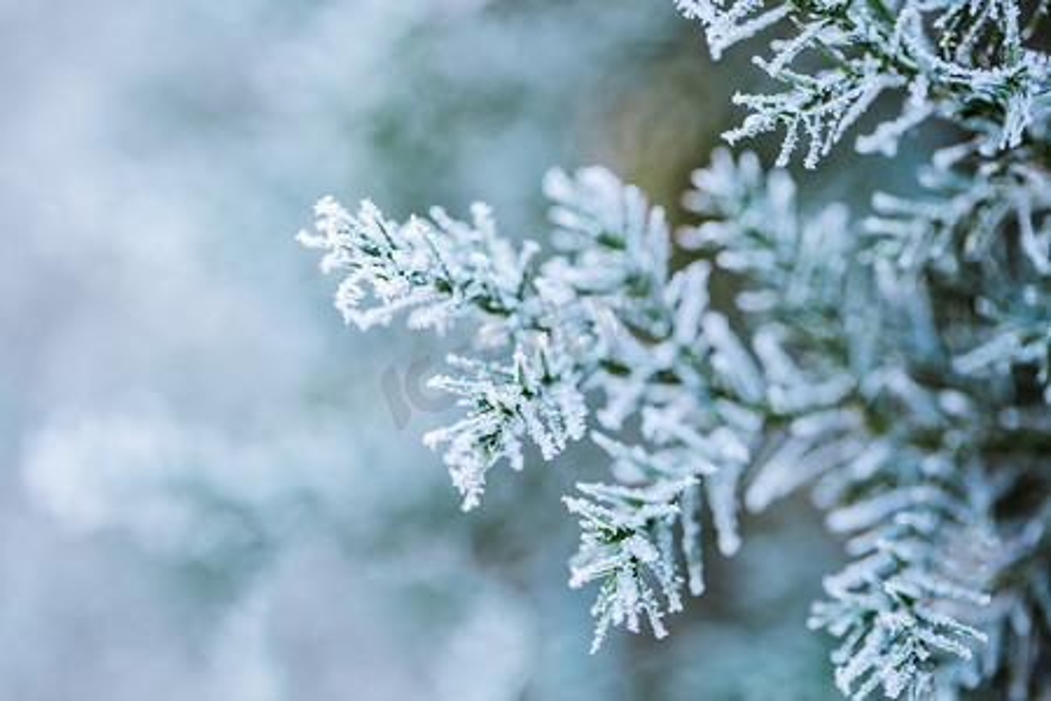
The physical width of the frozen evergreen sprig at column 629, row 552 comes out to 2.9 cm.
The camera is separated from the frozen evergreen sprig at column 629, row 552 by 37.8 cm.
